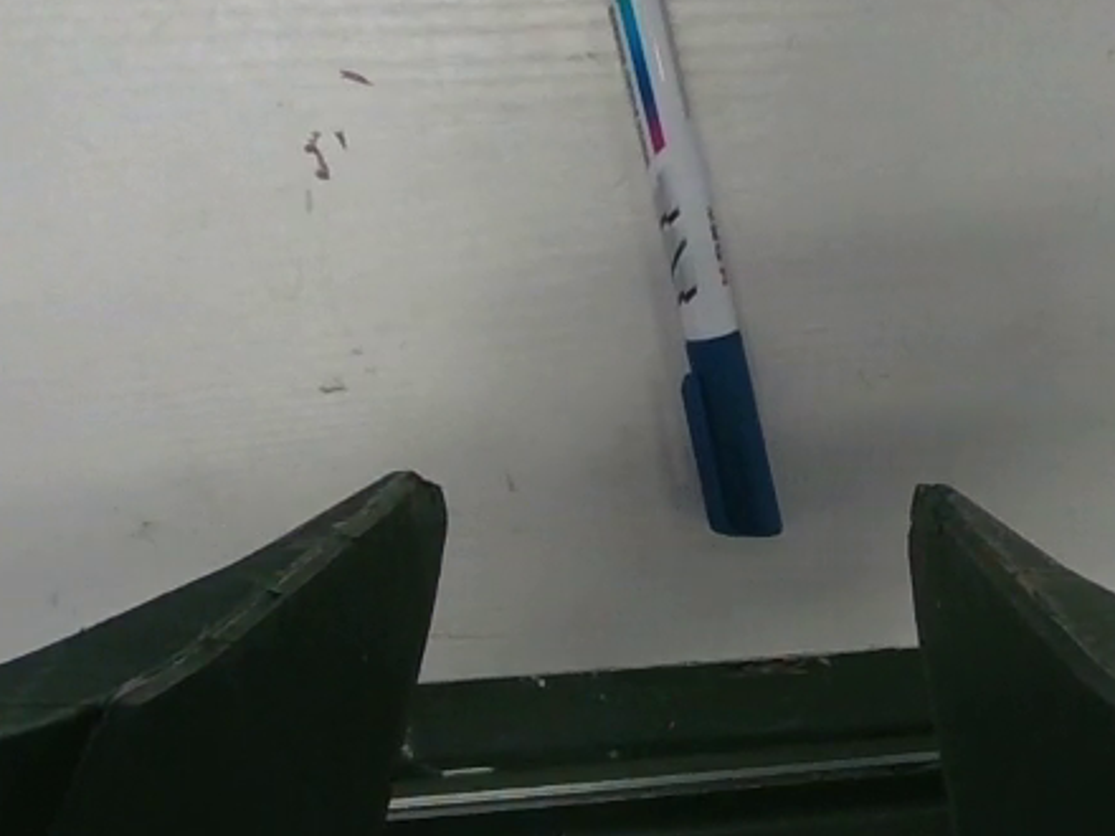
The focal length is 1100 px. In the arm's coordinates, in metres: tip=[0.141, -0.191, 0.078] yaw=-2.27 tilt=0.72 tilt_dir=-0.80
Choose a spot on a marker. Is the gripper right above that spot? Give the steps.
Marker: at (715, 383)
Spot straight below the gripper: (653, 404)
Error right in the image ≈ 0.012 m
Error up in the image ≈ 0.005 m
Image right, in the arm's axes = (cos(yaw), sin(yaw)) = (cos(-2.27), sin(-2.27)) = (-0.644, -0.765)
Image up, in the arm's axes = (-sin(yaw), cos(yaw)) = (0.765, -0.644)
Move = error right × image right + error up × image up = 0.012 × (-0.644, -0.765) + 0.005 × (0.765, -0.644) = (-0.004, -0.012) m
New position = tip + move = (0.141, -0.191) + (-0.004, -0.012) = (0.137, -0.203) m
Distance to move = √((-0.004)² + (-0.012)²) = 0.013 m
Lined up (within 0.02 m)? 0.013 < 0.02, so yes
